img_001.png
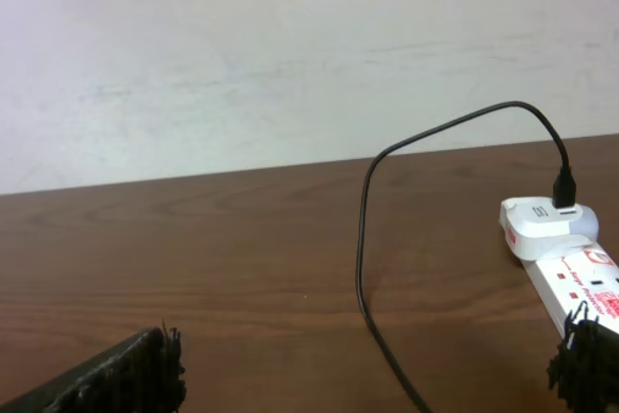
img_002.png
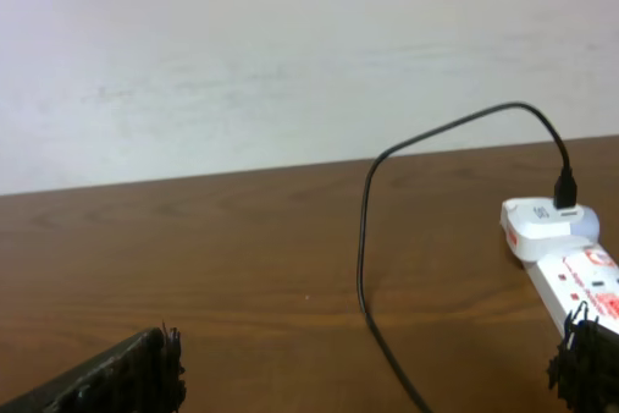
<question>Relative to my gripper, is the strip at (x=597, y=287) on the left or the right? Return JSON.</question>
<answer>{"estimate": "right"}</answer>
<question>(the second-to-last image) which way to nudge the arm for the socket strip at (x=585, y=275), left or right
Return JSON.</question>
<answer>{"estimate": "right"}</answer>
